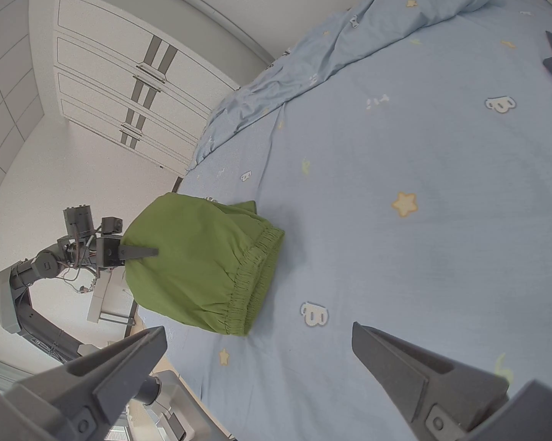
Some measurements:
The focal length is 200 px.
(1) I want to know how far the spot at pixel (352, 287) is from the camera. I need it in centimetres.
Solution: 25.1 centimetres
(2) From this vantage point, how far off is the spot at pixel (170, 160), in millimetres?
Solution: 2052 millimetres
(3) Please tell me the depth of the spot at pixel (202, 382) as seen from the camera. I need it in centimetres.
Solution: 34.7 centimetres
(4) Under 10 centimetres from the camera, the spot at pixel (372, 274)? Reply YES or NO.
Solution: NO
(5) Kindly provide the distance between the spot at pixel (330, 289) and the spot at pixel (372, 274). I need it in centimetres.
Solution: 6.3 centimetres
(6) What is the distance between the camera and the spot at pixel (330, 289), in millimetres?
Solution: 271 millimetres
